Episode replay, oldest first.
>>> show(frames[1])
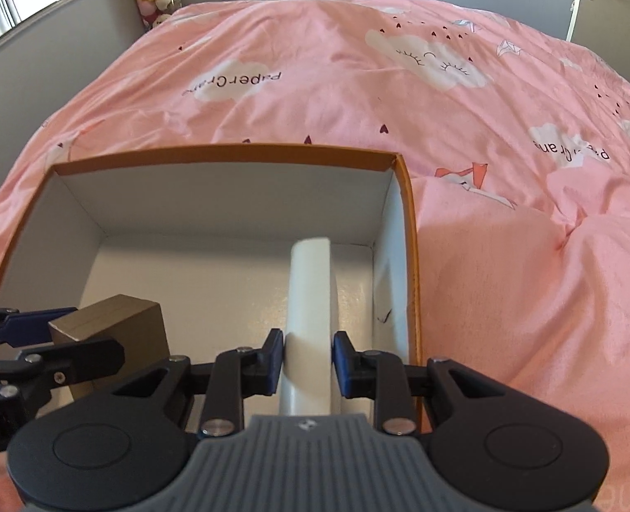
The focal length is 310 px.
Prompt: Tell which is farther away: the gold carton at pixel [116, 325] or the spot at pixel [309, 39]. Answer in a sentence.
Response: I'd go with the spot at pixel [309, 39].

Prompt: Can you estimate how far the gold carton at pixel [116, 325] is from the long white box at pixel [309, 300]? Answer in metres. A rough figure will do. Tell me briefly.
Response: About 0.10 m.

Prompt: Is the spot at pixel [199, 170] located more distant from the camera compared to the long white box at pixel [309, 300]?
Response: yes

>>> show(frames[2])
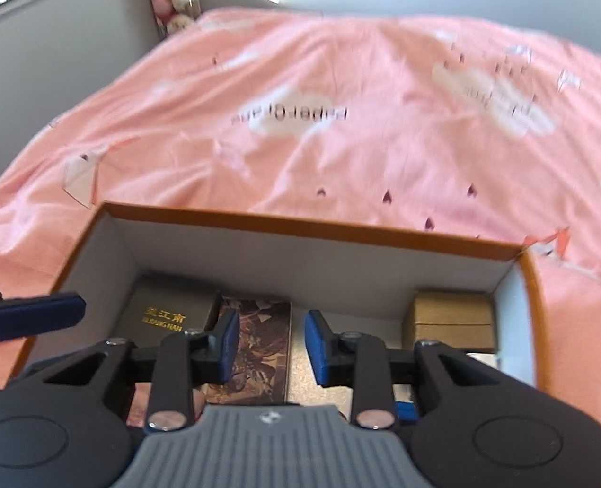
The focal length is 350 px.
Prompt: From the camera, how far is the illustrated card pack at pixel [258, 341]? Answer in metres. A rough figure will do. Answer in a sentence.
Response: The depth is 0.26 m.

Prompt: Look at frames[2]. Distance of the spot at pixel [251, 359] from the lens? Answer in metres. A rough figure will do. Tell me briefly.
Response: About 0.25 m.

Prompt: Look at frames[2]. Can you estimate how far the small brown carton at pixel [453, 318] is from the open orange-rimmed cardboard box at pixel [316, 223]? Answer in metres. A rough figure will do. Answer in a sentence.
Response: They're about 0.12 m apart.

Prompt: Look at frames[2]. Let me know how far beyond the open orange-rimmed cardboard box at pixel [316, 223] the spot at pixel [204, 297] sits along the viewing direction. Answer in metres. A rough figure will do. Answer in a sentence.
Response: The spot at pixel [204, 297] sits 0.06 m further back.

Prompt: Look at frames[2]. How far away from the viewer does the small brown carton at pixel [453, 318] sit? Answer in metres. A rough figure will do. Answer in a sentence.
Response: Its depth is about 0.23 m.

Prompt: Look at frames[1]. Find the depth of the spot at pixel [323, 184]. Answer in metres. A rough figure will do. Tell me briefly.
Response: About 0.21 m from the camera.

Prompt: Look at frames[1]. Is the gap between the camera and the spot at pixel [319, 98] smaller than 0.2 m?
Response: no

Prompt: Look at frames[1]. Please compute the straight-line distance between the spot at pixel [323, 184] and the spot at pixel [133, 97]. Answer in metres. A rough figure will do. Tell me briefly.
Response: Close to 0.46 m.

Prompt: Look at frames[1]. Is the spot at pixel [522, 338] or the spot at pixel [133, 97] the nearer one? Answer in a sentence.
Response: The spot at pixel [522, 338] is in front.

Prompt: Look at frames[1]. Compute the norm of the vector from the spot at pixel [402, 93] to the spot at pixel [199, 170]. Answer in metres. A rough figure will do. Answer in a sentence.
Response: They're about 0.31 m apart.

